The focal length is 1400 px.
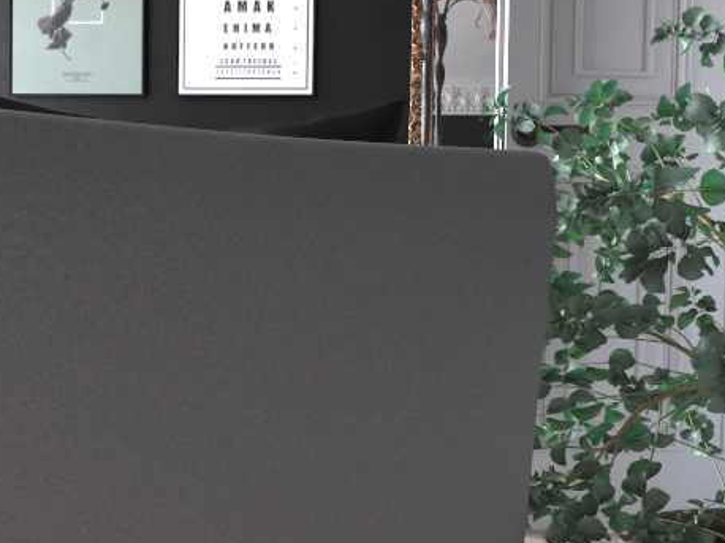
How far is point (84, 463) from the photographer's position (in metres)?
1.00

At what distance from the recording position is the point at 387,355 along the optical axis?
3.94 ft

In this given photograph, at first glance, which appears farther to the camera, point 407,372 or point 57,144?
point 407,372

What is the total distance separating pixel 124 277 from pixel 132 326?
4 centimetres

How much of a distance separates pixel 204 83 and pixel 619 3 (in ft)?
15.3

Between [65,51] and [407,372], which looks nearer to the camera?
[407,372]

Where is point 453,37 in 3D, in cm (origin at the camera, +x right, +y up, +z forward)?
(49, 128, 771)

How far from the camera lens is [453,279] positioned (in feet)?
4.13

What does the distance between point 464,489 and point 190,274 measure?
385 millimetres

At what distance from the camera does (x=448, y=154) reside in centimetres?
128

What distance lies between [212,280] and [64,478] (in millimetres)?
188

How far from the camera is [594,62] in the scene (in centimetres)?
348

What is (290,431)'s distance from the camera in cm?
113

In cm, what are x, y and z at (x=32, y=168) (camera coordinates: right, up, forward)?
(-23, 7, 97)

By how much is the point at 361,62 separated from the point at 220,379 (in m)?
6.86

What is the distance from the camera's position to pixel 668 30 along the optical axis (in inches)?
62.9

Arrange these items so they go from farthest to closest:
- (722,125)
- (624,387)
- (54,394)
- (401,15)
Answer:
(401,15), (624,387), (722,125), (54,394)

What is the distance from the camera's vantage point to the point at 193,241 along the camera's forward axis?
1058 mm

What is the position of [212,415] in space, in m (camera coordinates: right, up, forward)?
(-0.12, -0.11, 1.08)

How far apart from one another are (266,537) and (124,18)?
7089mm

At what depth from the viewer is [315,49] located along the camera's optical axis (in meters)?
7.80

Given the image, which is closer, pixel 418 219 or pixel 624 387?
pixel 418 219

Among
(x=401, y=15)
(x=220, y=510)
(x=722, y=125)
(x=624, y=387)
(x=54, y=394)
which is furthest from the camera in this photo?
(x=401, y=15)
